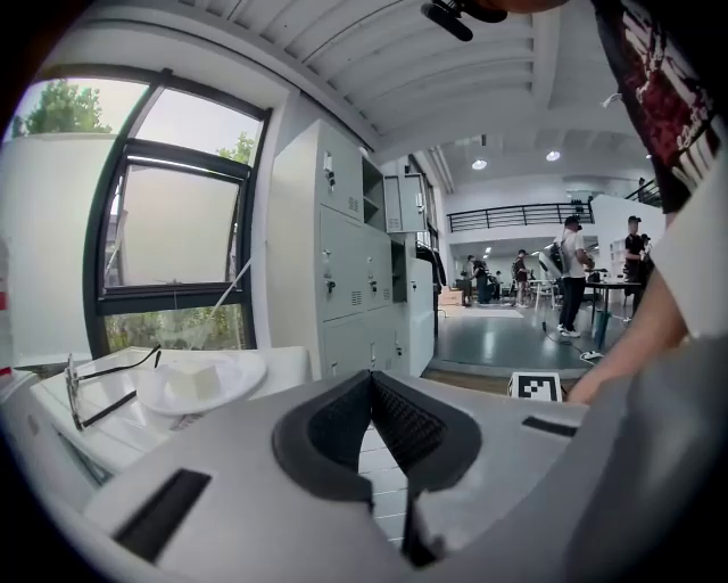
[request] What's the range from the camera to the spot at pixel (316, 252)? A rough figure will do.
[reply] Close to 60 centimeters.
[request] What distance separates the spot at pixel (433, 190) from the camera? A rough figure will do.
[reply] Close to 557 centimeters.
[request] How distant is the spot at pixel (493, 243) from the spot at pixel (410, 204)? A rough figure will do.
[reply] Just about 571 centimeters.
